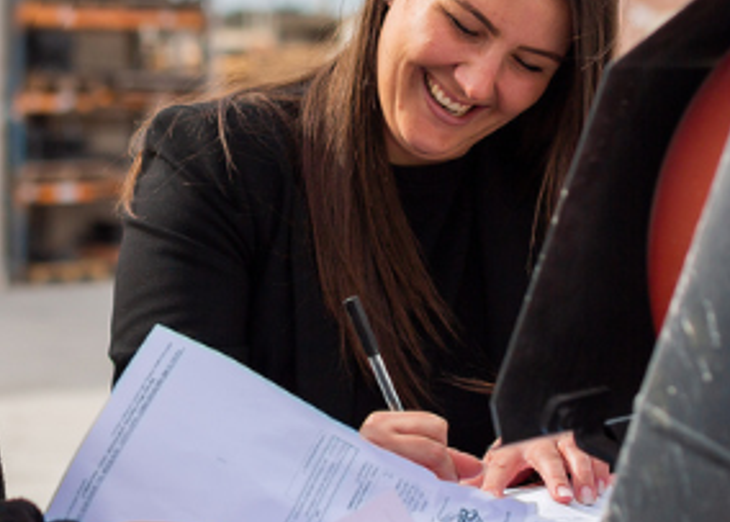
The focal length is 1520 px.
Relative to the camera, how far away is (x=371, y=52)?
7.72 ft

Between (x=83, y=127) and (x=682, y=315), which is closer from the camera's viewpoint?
(x=682, y=315)

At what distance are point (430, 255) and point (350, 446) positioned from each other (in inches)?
32.6

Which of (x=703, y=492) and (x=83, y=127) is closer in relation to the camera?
(x=703, y=492)

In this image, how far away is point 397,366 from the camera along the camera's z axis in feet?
7.23

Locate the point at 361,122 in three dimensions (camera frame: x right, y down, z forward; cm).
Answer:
(-1, -21, 230)

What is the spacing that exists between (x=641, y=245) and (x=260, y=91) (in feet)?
4.20

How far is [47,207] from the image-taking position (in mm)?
12178

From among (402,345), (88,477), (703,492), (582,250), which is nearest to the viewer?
(703,492)

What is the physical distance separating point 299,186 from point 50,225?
10251 mm

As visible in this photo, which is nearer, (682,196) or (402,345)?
(682,196)

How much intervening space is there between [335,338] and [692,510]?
3.94 feet

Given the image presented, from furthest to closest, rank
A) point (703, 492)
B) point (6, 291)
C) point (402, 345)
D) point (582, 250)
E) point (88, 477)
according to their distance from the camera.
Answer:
point (6, 291)
point (402, 345)
point (88, 477)
point (582, 250)
point (703, 492)

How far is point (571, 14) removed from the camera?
7.54ft

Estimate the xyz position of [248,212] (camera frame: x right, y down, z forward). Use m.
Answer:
(-0.17, -0.07, 2.19)

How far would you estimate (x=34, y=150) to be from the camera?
1190 cm

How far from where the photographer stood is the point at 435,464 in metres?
1.78

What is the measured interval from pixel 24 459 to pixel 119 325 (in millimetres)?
4387

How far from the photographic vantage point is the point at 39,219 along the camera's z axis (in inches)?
479

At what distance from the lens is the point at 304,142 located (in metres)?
2.30

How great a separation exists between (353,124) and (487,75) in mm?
213

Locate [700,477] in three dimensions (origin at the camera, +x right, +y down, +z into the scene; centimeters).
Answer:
(21, 14, 101)

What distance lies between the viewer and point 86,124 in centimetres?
1235
